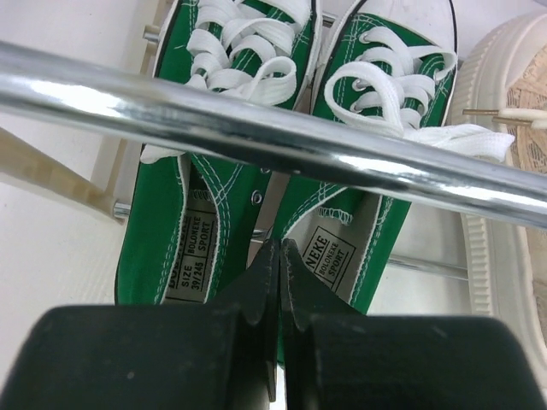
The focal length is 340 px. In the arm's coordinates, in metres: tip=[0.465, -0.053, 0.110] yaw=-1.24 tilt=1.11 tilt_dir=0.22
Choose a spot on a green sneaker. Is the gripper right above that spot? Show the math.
Green sneaker: pixel (251, 50)
Spot straight below the gripper: (255, 261)
Offset right in the picture: about -0.016 m
Offset up in the picture: about 0.090 m
Picture right, in the arm's axes = (cos(yaw), sin(yaw)) = (cos(-1.24), sin(-1.24)) = (0.325, -0.946)
Picture up, in the arm's axes = (-sin(yaw), cos(yaw)) = (0.946, 0.325)
Move = offset right * picture right + offset up * picture up = -0.016 * (0.325, -0.946) + 0.090 * (0.946, 0.325) = (0.080, 0.044) m
Goal = tip + move = (0.465, -0.053) + (0.080, 0.044) = (0.545, -0.009) m
Length of the move = sqrt(0.080^2 + 0.044^2) = 0.091 m
Lined up (within 0.02 m)? 0.091 >= 0.02, so no
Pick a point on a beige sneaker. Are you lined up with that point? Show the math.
Beige sneaker: pixel (502, 80)
Spot straight below the gripper: (255, 261)
Offset right in the picture: about 0.143 m
Offset up in the picture: about 0.107 m
Picture right, in the arm's axes = (cos(yaw), sin(yaw)) = (cos(-1.24), sin(-1.24)) = (0.325, -0.946)
Picture up, in the arm's axes = (-sin(yaw), cos(yaw)) = (0.946, 0.325)
Move = offset right * picture right + offset up * picture up = 0.143 * (0.325, -0.946) + 0.107 * (0.946, 0.325) = (0.148, -0.101) m
Goal = tip + move = (0.465, -0.053) + (0.148, -0.101) = (0.613, -0.154) m
Length of the move = sqrt(0.148^2 + (-0.101)^2) = 0.179 m
Lined up (within 0.02 m)? 0.179 >= 0.02, so no
